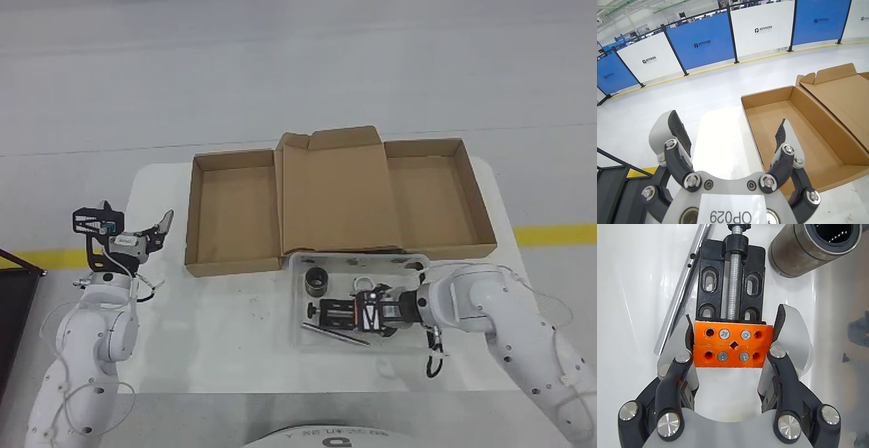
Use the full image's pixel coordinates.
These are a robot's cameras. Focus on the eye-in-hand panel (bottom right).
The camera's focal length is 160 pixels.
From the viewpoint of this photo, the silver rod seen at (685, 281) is 166 millimetres away.
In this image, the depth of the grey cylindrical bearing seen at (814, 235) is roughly 109 millimetres.
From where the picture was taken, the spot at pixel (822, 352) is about 188 millimetres away.
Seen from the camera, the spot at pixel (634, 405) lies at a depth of 75 millimetres.
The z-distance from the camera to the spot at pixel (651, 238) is 159 millimetres.
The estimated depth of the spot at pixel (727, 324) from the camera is 107 millimetres.
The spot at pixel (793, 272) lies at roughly 161 millimetres from the camera.
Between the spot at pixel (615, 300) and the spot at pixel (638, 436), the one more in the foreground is the spot at pixel (638, 436).
